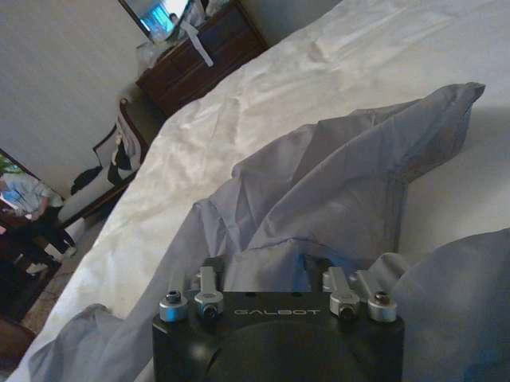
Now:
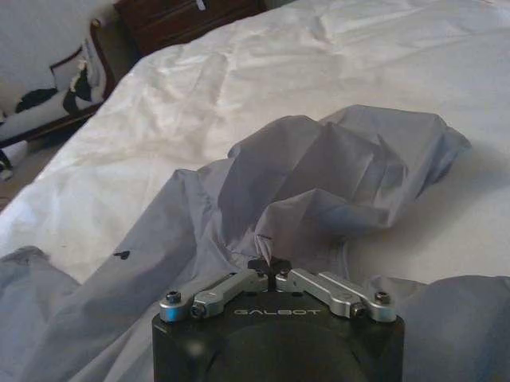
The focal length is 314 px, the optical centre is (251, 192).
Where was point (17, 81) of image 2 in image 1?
[68, 167]
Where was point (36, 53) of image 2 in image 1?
[80, 140]
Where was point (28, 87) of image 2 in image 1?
[78, 170]
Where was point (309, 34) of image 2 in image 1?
[308, 59]
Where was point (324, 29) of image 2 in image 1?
[321, 50]
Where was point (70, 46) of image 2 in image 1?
[106, 126]
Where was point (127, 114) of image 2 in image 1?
[160, 171]
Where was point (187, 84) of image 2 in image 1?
[207, 132]
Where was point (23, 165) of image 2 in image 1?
[83, 240]
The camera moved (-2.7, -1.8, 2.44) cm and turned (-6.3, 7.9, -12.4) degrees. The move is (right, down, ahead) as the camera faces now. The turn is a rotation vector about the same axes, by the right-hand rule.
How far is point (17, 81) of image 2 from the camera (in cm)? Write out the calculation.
Same point in image 1: (68, 167)
Lens distortion: small
Corrected for the turn = (68, 167) rotated by (6.3, -7.9, 12.4) degrees = (15, 79)
Disparity in x = 15 - 17 = -2 px, too small to triangulate
Depth ~ 344.6 cm
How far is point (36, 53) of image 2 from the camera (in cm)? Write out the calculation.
Same point in image 1: (80, 140)
Lens distortion: small
Corrected for the turn = (80, 140) rotated by (6.3, -7.9, 12.4) degrees = (34, 52)
Disparity in x = 34 - 36 = -2 px, too small to triangulate
Depth ~ 325.3 cm
